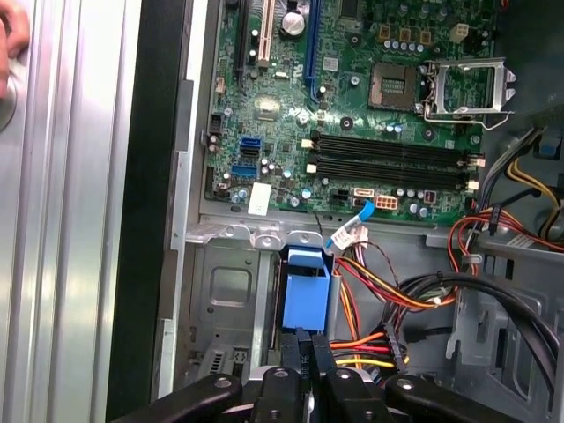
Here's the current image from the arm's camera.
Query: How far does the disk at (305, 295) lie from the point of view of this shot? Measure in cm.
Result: roughly 17.0 centimetres
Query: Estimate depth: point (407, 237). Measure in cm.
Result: roughly 32.6 centimetres
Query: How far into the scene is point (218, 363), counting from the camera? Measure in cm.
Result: roughly 28.5 centimetres
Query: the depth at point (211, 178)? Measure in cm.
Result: roughly 30.4 centimetres
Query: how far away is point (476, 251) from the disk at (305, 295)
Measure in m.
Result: roughly 0.205 metres
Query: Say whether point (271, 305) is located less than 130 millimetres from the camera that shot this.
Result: no
